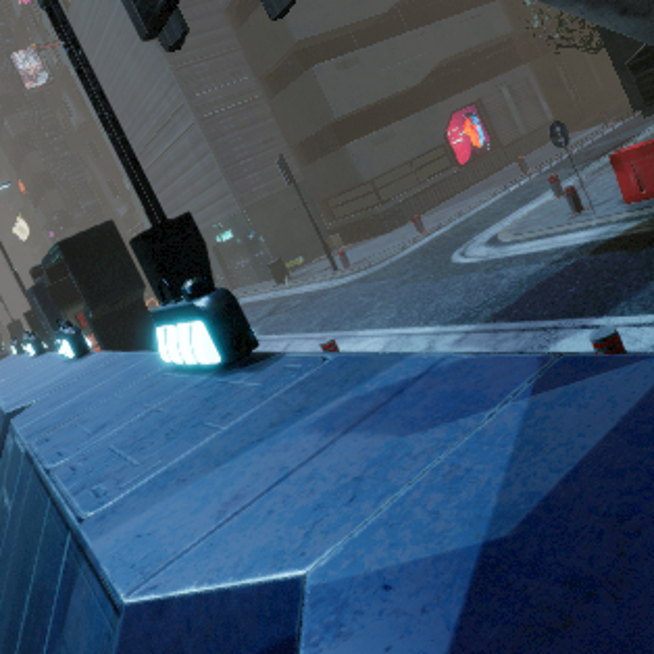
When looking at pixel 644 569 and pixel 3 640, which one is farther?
pixel 3 640

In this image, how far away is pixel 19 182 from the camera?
5347 cm

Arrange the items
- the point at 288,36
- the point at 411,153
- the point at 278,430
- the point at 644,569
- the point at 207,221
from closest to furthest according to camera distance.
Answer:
1. the point at 644,569
2. the point at 278,430
3. the point at 288,36
4. the point at 411,153
5. the point at 207,221

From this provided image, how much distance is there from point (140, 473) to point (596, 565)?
202cm

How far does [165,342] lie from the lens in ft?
14.9

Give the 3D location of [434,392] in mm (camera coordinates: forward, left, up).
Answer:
(2054, -325, -183)

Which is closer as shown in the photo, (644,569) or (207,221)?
(644,569)

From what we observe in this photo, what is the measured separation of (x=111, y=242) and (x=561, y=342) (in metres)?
8.95

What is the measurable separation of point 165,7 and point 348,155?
18202 millimetres

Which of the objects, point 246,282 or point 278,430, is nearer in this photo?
point 278,430

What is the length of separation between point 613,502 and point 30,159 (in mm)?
52137

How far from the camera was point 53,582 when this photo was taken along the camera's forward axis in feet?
8.96

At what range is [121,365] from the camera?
20.6 feet

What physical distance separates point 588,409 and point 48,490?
263 centimetres

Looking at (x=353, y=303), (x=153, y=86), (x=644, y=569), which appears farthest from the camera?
(x=153, y=86)

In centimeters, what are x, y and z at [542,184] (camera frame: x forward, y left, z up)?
(1805, -607, 404)

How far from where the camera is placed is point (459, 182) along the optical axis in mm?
25035

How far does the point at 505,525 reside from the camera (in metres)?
1.30

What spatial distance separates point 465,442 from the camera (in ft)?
5.47

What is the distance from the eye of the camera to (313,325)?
48.1ft

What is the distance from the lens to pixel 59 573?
8.69 ft

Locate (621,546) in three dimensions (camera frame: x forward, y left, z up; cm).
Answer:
(110, -46, -33)

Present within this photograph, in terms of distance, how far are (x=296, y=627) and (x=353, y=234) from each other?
80.0 ft
